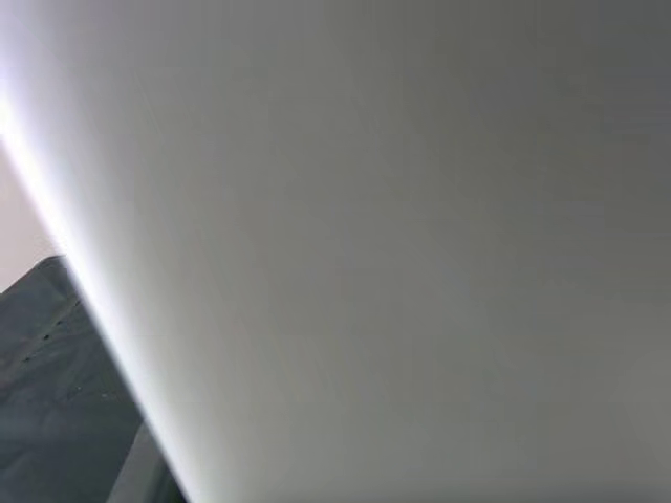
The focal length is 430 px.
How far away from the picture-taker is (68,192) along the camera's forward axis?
0.049m

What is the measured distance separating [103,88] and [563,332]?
0.191 ft

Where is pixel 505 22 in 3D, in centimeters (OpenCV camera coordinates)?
(1.6, -2.2, 4.1)

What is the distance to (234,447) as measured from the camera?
0.104m

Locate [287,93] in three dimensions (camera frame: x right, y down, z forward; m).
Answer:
(-0.005, -0.016, 0.043)

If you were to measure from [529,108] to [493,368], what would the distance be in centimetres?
6.7

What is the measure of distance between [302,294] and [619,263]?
0.116 ft

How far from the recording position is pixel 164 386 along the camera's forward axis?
5.0 centimetres

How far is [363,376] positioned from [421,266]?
0.096ft

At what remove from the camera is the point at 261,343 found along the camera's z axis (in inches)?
3.75

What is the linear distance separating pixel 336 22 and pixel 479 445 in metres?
0.097

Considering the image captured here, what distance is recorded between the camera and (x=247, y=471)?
105mm

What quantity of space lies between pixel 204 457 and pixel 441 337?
0.065 meters

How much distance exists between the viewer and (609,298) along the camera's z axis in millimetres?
48

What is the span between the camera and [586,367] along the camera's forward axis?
93 mm

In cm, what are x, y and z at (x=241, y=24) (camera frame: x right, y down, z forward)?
(-1.0, -2.2, 4.2)

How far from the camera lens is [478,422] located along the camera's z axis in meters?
0.099

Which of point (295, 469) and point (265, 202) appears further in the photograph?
point (295, 469)

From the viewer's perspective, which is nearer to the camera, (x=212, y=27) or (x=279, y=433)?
(x=212, y=27)

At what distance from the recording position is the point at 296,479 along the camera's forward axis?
0.105 meters
